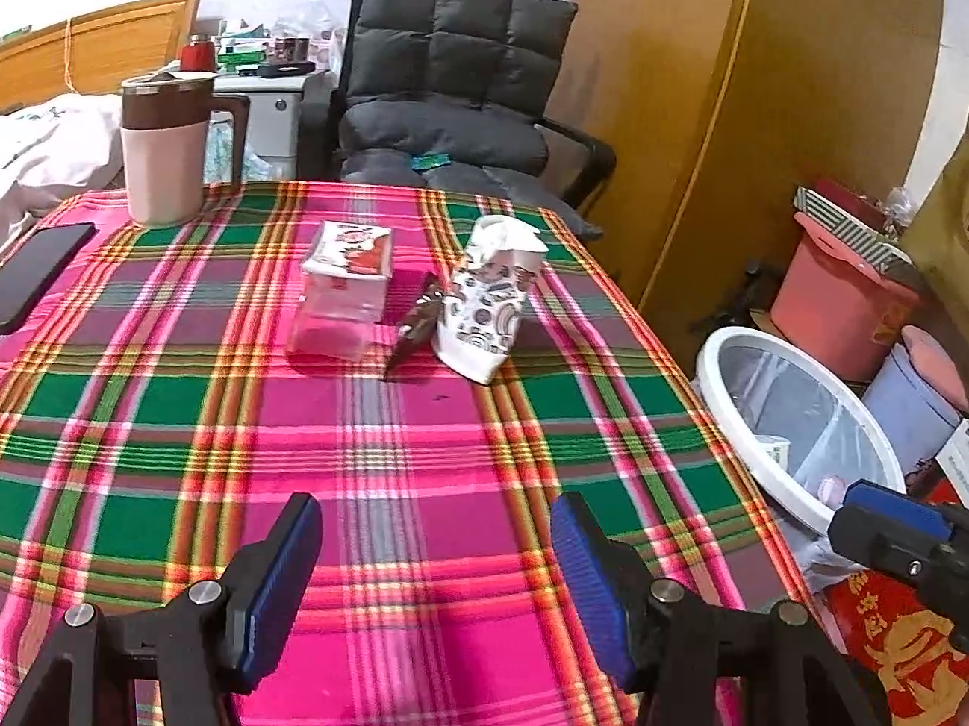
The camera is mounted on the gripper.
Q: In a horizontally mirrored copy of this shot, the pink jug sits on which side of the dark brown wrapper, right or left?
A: right
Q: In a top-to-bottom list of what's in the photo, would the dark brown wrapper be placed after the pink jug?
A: yes
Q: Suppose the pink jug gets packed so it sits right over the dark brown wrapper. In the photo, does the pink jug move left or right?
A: right
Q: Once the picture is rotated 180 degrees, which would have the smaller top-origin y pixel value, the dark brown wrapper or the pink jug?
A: the dark brown wrapper
